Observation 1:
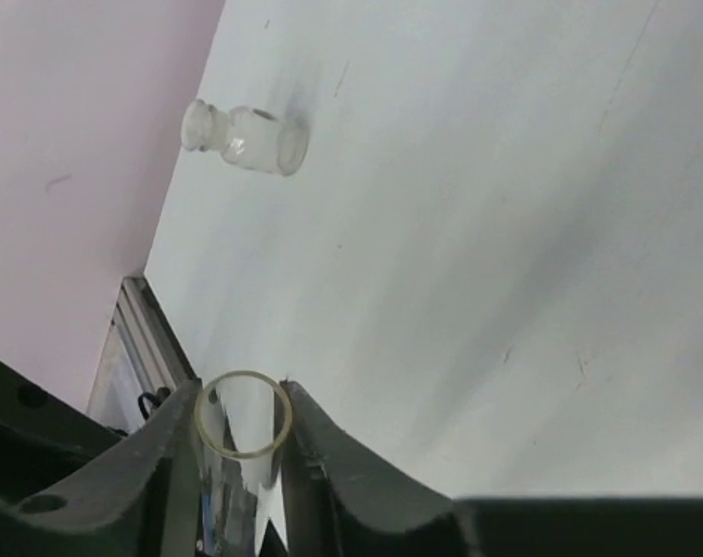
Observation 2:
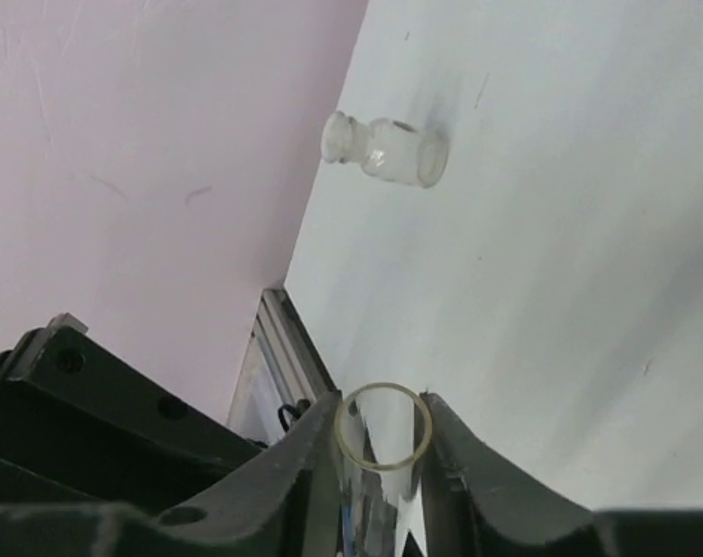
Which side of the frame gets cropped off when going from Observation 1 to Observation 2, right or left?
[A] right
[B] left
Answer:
A
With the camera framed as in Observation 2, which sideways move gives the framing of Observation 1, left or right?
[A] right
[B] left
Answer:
A
